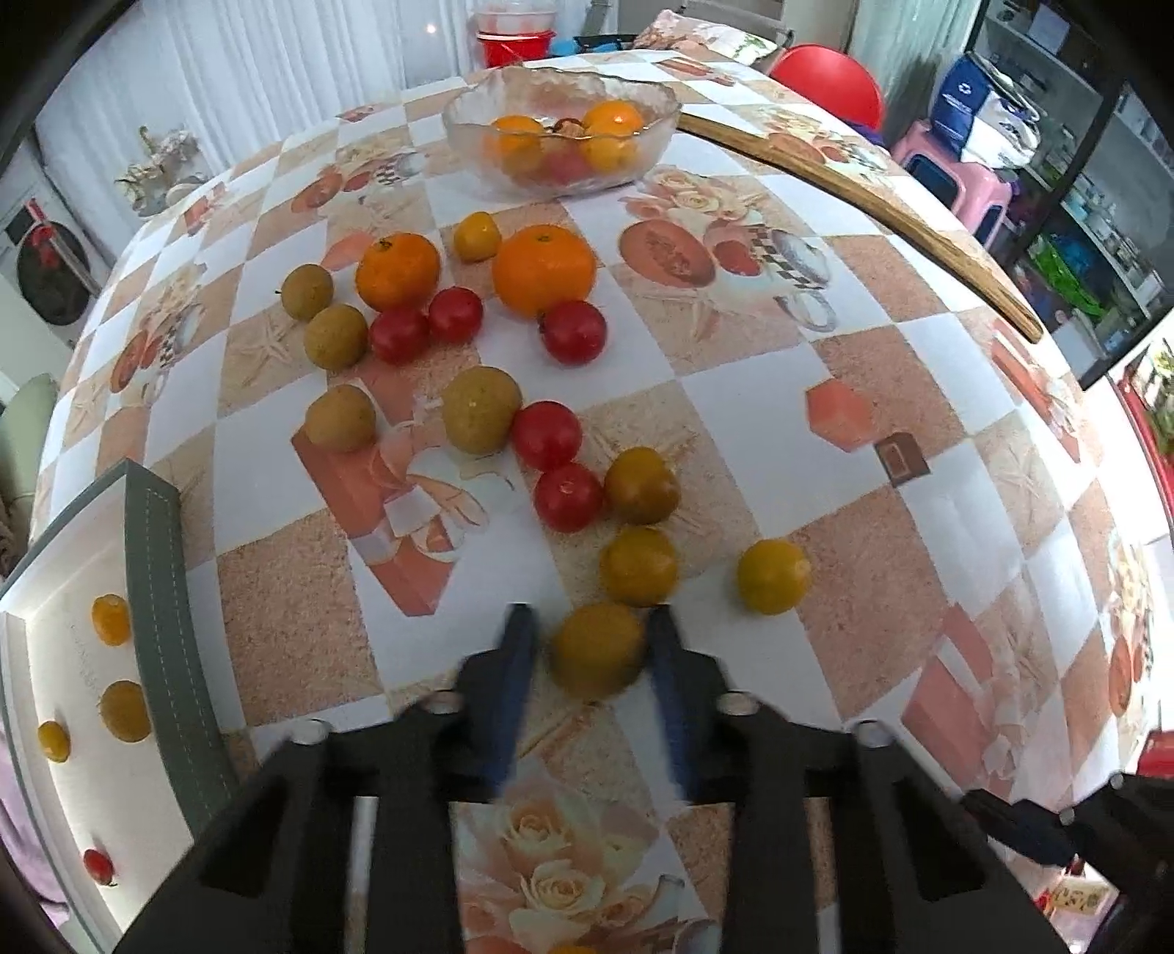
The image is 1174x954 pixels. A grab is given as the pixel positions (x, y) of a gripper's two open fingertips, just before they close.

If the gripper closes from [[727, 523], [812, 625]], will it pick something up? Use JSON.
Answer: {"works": true}

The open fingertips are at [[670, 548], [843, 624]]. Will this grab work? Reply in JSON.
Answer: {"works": false, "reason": "blocked"}

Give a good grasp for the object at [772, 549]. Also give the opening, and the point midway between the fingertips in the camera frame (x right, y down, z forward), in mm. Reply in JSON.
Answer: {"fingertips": [[734, 516], [792, 647]], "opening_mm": 45, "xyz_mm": [52, 24, 129]}

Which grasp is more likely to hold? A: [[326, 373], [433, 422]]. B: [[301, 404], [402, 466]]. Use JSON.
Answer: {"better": "B", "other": "slips"}

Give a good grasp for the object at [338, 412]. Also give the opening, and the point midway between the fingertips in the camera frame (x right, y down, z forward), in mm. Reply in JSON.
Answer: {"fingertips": [[295, 466], [404, 390]], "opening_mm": 50, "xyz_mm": [-88, -26, 145]}

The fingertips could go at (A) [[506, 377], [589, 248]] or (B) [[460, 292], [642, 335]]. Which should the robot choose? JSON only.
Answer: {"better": "A", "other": "blocked"}

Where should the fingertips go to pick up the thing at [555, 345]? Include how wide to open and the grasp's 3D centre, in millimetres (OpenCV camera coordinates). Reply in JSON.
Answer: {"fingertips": [[498, 334], [605, 263]], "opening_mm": 56, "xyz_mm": [-14, -80, 162]}

